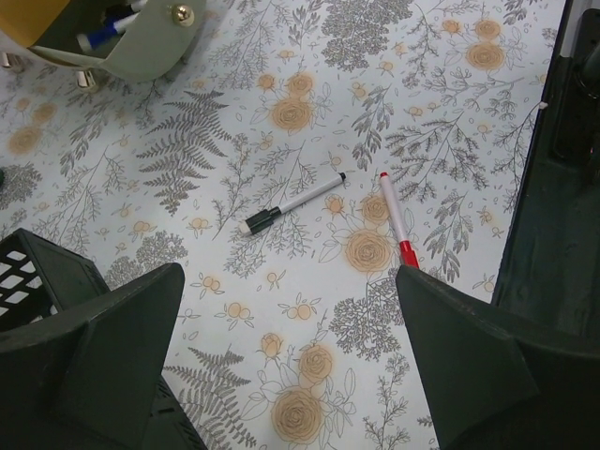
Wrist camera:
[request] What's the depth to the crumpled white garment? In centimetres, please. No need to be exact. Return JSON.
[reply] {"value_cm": null}
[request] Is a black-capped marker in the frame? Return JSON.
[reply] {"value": true}
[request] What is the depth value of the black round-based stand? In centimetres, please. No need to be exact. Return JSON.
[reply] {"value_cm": null}
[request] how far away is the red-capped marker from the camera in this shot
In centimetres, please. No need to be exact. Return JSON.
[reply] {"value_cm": 33}
